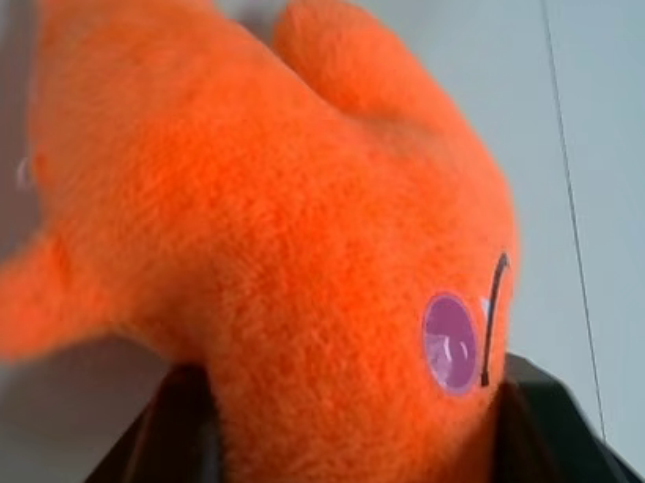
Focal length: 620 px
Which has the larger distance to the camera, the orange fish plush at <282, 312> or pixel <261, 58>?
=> Pixel <261, 58>, it's more distant.
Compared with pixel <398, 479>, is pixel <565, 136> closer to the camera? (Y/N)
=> N.
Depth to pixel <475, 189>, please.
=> Depth: 90 mm.
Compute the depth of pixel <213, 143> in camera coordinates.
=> It's 77 mm away.
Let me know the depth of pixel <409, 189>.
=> 81 mm or so.
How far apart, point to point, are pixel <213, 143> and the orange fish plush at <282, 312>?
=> Roughly 23 mm in a straight line.
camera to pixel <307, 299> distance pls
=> Approximately 69 mm.
